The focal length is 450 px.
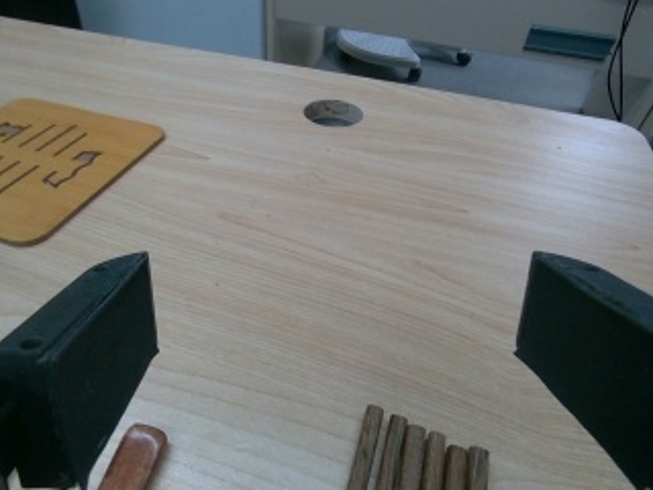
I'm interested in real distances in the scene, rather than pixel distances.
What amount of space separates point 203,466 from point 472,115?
34.1 centimetres

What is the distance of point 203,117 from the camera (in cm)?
34.9

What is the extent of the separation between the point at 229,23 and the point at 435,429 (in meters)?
1.586

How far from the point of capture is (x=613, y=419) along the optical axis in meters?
0.075

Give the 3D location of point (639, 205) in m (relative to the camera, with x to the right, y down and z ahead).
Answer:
(0.206, -0.026, 0.303)

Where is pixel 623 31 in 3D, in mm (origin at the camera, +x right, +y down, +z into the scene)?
(748, -539, 1162)

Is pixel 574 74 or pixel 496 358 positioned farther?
pixel 574 74

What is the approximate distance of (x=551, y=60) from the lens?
50.41 inches

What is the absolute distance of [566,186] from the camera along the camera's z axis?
313 mm

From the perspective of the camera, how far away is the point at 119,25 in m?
1.617

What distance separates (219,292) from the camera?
0.712 ft

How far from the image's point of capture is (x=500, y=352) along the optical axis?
20.7cm

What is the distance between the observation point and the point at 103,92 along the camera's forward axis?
14.53 inches

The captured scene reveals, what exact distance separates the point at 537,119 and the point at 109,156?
13.59 inches

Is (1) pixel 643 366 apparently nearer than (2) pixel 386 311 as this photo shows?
Yes

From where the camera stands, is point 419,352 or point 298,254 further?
point 298,254

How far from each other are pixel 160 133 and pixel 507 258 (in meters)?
0.248

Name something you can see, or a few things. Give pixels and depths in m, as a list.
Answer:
- reddish spoon handle (133, 456): 0.151 m
